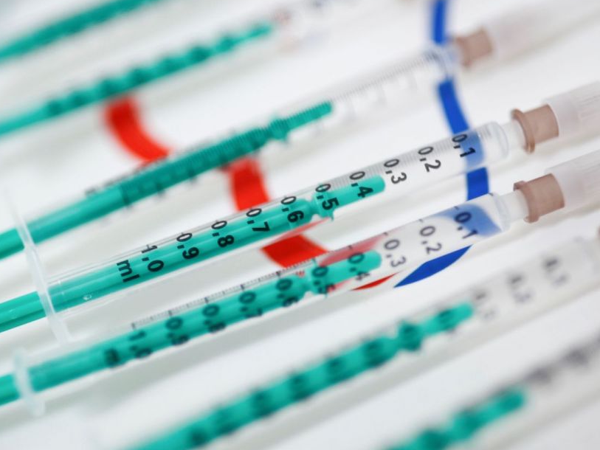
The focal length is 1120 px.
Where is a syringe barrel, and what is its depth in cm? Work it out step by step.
Pixel: (280, 218)
Endpoints: (50, 298), (502, 139)
Span in the image = √((502 − 50)² + (298 − 139)²) = 479 px
Physical span ≈ 7.6 cm
Depth = focal length × physical span ÷ span in the image = 1120 × 7.6 ÷ 479 = 17.8 cm
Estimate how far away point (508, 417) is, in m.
0.163
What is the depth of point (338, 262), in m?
0.172
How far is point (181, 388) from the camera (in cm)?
17.2
